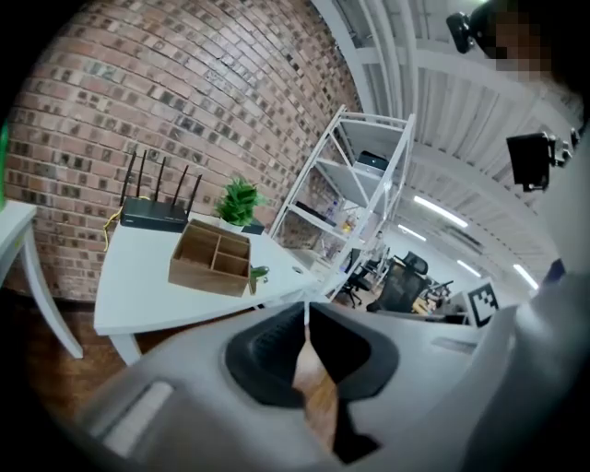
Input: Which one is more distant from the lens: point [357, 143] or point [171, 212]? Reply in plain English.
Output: I think point [357, 143].
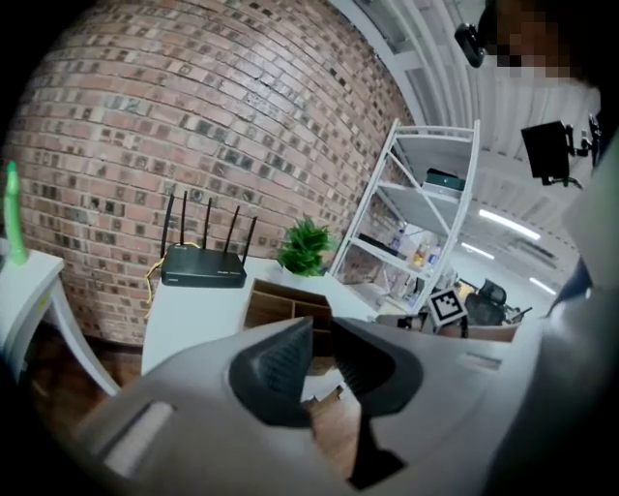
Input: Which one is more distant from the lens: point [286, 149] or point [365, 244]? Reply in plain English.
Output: I think point [365, 244].
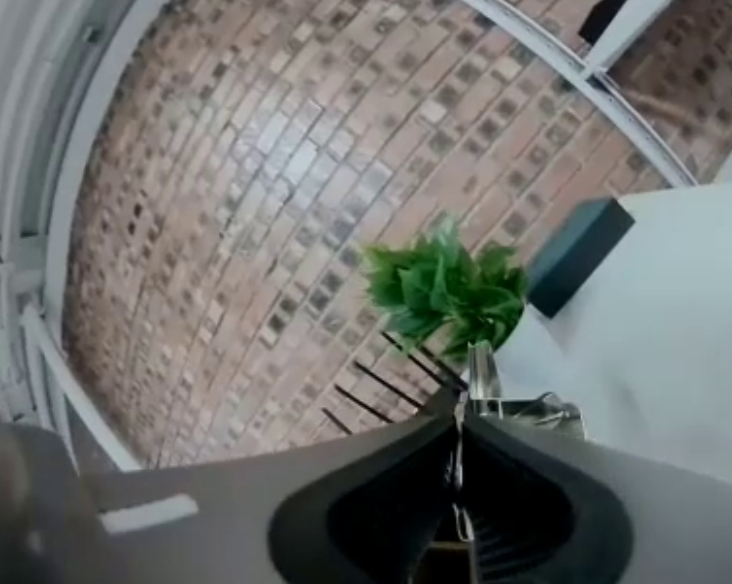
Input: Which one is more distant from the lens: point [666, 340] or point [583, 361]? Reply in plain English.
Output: I think point [583, 361].
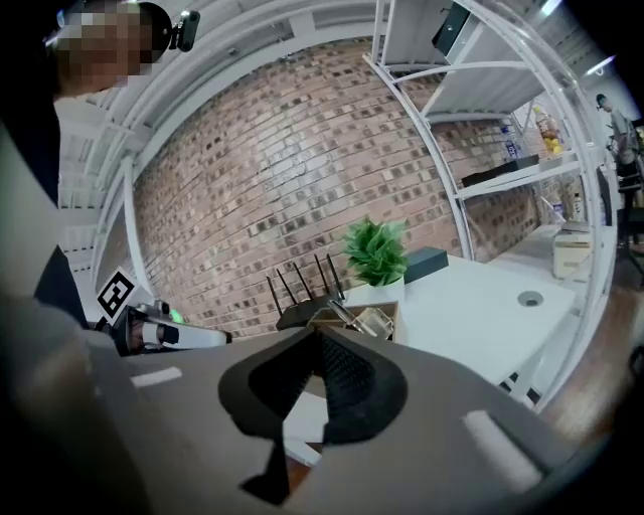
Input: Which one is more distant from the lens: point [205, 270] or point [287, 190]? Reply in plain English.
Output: I think point [205, 270].
